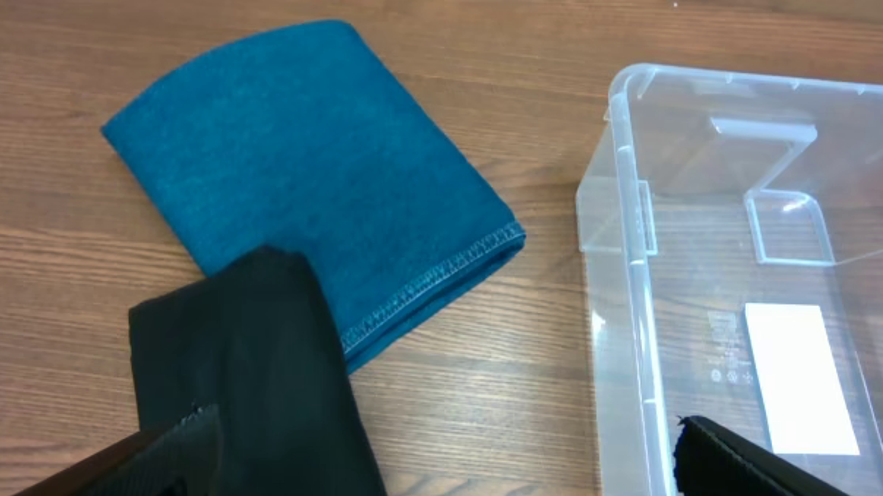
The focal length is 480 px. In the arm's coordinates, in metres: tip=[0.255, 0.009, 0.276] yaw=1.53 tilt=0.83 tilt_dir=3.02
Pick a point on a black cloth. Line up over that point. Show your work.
Black cloth: at (234, 341)
Going straight down, the gripper lands at: (409, 445)
Error right in the picture ≈ -0.117 m
Error up in the picture ≈ 0.060 m
Picture right, in the arm's axes = (cos(yaw), sin(yaw)) = (cos(1.53), sin(1.53)) = (0.041, 0.999)
Picture up, in the arm's axes = (-sin(yaw), cos(yaw)) = (-0.999, 0.041)
Move = error right × picture right + error up × picture up = -0.117 × (0.041, 0.999) + 0.060 × (-0.999, 0.041) = (-0.065, -0.114) m
Target = tip + move = (0.255, 0.009) + (-0.065, -0.114) = (0.190, -0.105) m
Distance to move = √((-0.065)² + (-0.114)²) = 0.131 m
Already lined up (within 0.02 m)? 0.131 ≥ 0.02, so no
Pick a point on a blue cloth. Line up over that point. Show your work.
Blue cloth: at (287, 154)
Going straight down, the gripper lands at: (409, 445)
Error right in the picture ≈ -0.108 m
Error up in the picture ≈ 0.219 m
Picture right, in the arm's axes = (cos(yaw), sin(yaw)) = (cos(1.53), sin(1.53)) = (0.041, 0.999)
Picture up, in the arm's axes = (-sin(yaw), cos(yaw)) = (-0.999, 0.041)
Move = error right × picture right + error up × picture up = -0.108 × (0.041, 0.999) + 0.219 × (-0.999, 0.041) = (-0.223, -0.099) m
Target = tip + move = (0.255, 0.009) + (-0.223, -0.099) = (0.032, -0.090) m
Distance to move = √((-0.223)² + (-0.099)²) = 0.244 m
Already lined up (within 0.02 m)? 0.244 ≥ 0.02, so no
